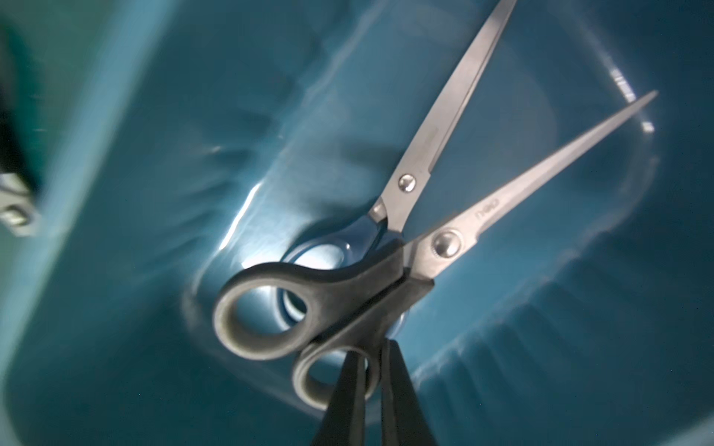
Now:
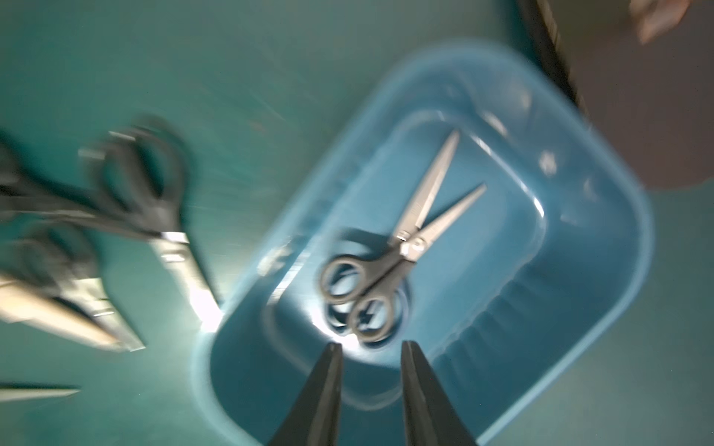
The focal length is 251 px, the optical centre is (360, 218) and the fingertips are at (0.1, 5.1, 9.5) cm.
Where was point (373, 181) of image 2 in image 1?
[354, 78]
